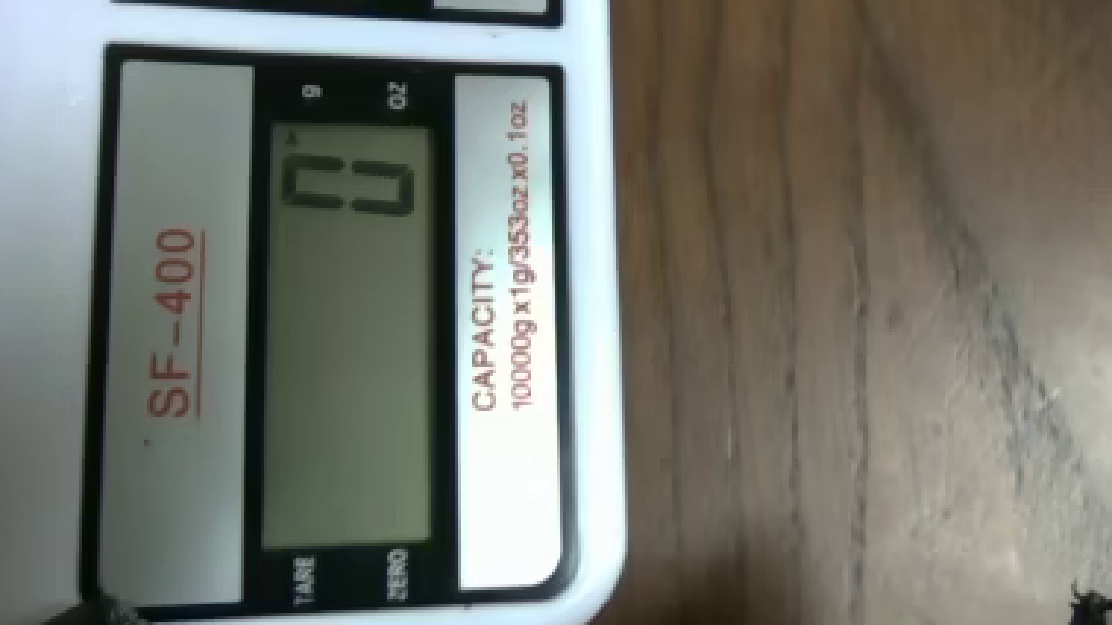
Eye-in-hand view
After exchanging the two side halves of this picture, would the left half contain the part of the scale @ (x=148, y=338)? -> no
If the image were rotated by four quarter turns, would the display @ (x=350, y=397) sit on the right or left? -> left
